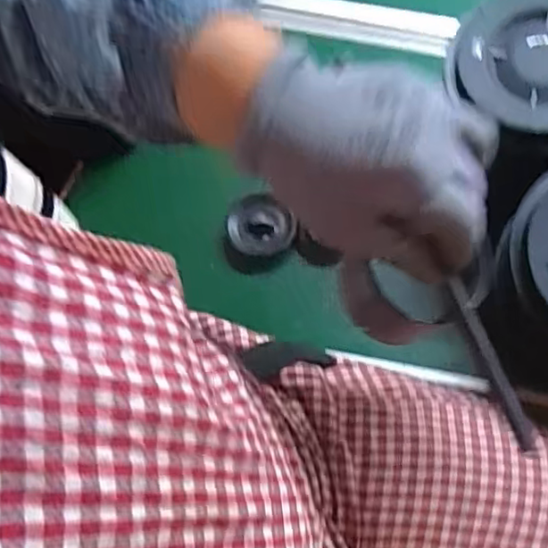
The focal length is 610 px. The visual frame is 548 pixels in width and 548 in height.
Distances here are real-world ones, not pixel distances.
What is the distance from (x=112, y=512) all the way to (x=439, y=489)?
0.22 metres

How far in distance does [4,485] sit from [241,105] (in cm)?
18.1

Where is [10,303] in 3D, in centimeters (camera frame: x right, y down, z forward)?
(-7.8, 1.3, 21.7)

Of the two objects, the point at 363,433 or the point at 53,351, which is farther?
the point at 363,433

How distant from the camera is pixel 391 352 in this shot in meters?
0.50

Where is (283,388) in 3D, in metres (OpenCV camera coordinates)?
(0.009, 0.078, 0.408)

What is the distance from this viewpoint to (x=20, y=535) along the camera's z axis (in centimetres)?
19.1

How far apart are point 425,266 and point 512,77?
0.639 feet

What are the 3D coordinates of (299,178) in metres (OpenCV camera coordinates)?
(0.015, -0.040, 0.294)

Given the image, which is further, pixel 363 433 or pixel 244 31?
pixel 363 433

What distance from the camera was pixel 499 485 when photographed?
35.2 cm

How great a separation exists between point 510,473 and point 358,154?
8.79 inches

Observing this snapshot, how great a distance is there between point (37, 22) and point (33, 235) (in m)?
0.11

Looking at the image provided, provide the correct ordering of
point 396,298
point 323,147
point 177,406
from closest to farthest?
point 177,406, point 323,147, point 396,298

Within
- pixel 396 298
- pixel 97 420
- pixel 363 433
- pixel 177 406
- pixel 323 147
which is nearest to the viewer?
pixel 97 420

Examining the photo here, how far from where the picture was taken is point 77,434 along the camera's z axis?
21.0 centimetres

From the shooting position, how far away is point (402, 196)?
279mm

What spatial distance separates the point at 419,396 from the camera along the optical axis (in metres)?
0.40

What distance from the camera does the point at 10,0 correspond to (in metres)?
0.30

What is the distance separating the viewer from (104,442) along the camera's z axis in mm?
215

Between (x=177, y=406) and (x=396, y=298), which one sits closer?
(x=177, y=406)

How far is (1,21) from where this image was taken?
30.8 cm
